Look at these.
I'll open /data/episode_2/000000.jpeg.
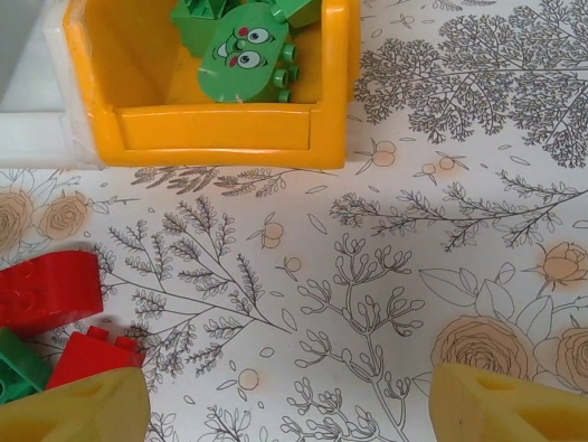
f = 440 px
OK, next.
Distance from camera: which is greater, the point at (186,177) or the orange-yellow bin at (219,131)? The point at (186,177)
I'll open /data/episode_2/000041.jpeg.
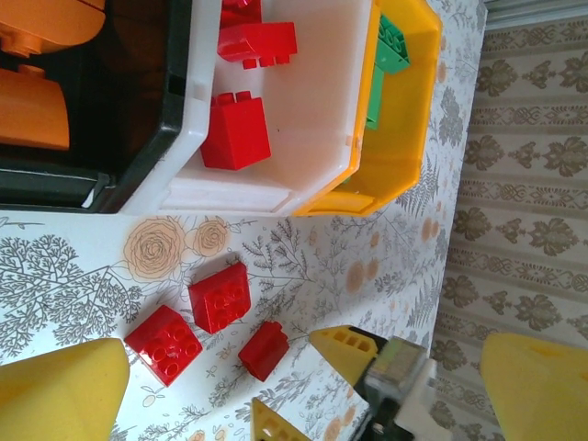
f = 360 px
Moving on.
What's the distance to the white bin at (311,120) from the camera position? ~23.5 cm
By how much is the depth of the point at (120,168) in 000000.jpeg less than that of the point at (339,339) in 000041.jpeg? 7.1 cm
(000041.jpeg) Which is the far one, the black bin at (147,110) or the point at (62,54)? The point at (62,54)
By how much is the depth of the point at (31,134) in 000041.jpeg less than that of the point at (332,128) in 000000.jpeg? 4.8 cm
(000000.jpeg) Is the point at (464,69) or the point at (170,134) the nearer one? The point at (170,134)
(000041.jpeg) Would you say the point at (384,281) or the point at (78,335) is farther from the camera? The point at (384,281)
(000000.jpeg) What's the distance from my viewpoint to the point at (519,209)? ~19.9 cm
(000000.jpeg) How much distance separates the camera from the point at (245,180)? ~22.8 cm
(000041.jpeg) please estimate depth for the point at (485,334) ~69.7 cm
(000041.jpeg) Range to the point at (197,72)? ~13.7 cm
